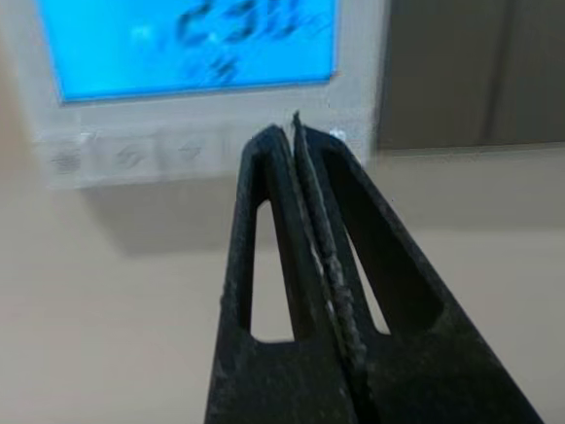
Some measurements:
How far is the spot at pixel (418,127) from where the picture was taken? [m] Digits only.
0.160
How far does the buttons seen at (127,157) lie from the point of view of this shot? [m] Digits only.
0.153
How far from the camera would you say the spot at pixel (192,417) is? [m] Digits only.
0.256
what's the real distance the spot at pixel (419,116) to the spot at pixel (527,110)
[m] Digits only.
0.026
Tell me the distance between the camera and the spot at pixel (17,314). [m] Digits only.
0.210
